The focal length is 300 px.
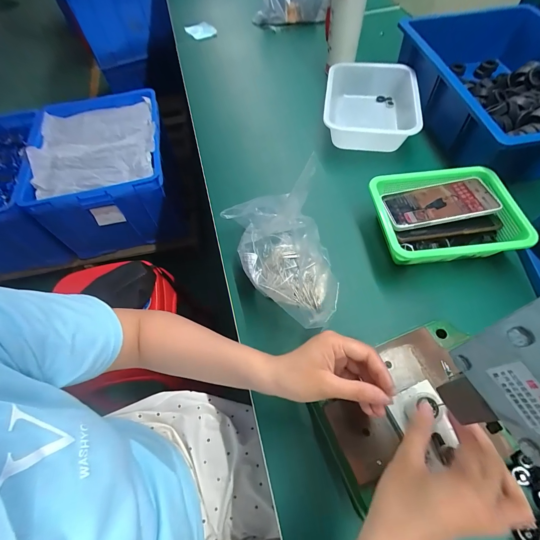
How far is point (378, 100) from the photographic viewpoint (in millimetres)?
706

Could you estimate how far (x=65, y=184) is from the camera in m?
1.05

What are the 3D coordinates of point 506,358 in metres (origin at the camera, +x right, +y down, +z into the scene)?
(0.132, 0.049, 0.166)

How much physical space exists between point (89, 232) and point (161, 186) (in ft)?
1.21

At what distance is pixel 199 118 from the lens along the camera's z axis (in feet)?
4.09

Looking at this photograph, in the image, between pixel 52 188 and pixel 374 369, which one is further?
pixel 52 188

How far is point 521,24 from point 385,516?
0.97 m

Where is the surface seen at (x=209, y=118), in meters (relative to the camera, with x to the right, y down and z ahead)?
(-0.243, -0.615, 1.209)

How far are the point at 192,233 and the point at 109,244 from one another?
1.325 feet

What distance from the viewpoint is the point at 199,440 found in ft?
1.58

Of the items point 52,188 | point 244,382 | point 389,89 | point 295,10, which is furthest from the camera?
point 52,188

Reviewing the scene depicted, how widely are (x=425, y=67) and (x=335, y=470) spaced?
0.76 meters

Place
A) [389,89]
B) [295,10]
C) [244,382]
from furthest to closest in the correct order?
1. [295,10]
2. [389,89]
3. [244,382]

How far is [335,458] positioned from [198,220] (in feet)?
4.37

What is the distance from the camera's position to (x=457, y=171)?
0.49 metres

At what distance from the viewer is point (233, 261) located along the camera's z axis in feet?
1.59

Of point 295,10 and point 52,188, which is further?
point 52,188

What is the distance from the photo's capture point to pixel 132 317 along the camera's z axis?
38.4cm

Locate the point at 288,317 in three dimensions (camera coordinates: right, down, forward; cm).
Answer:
(2.8, 7.1, 44.7)

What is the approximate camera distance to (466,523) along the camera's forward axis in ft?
0.73

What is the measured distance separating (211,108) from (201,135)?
0.14 meters

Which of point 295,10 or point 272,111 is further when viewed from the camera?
point 272,111

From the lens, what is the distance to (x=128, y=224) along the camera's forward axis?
118.9 cm
